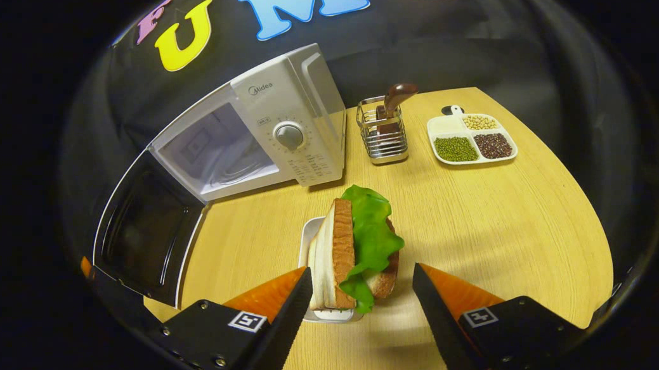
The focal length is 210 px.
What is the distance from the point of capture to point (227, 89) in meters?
0.239

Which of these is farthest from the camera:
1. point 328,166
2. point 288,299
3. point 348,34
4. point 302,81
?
point 348,34

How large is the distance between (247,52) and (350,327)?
750mm

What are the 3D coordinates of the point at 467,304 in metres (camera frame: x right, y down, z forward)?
(0.067, 0.071, 0.068)

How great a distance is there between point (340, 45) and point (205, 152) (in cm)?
48.0

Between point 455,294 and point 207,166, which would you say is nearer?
point 455,294

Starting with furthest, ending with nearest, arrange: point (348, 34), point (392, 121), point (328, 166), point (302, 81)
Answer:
point (348, 34)
point (328, 166)
point (392, 121)
point (302, 81)

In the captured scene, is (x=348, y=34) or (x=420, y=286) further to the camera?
(x=348, y=34)

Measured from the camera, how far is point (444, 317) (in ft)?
0.214

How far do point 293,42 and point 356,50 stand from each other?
18.1cm

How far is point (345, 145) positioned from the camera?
43.8 centimetres

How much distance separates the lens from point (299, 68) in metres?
0.238

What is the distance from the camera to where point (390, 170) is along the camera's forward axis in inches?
13.22

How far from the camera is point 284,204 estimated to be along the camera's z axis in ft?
1.267

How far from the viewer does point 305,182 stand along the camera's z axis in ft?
1.182

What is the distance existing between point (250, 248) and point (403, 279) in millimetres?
268

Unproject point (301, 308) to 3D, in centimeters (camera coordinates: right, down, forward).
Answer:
(-2.1, 8.9, 10.6)

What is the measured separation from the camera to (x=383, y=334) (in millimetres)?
164

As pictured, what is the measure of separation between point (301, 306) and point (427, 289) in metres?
0.081

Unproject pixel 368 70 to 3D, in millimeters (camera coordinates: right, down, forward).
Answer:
(97, -362, 473)

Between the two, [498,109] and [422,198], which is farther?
[498,109]

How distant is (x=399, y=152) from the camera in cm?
32.9

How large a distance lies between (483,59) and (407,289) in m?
0.688
